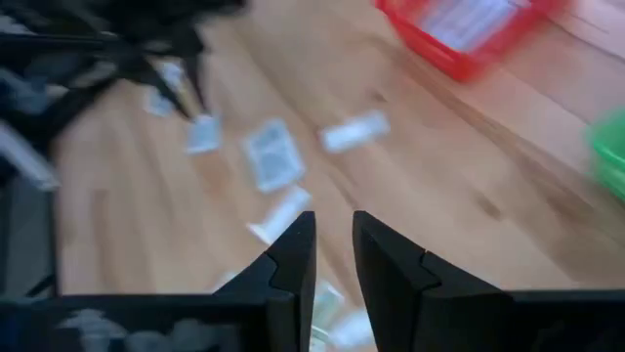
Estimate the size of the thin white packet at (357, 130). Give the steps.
Physical size ≈ 6.5 cm
Edge pixels: (323, 144), (386, 119)
Apparent size = √((386 - 323)² + (144 - 119)²) = 68 px
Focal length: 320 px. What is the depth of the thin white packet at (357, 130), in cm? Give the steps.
Depth = focal length · physical size / apparent size = 320 · 6.5 / 68 = 30.6 cm
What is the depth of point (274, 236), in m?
0.303
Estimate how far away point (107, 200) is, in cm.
43.1
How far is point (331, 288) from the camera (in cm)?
26.2
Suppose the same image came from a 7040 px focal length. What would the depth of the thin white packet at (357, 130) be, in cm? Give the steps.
Depth = focal length · physical size / apparent size = 7040 · 6.5 / 68 = 672.9 cm
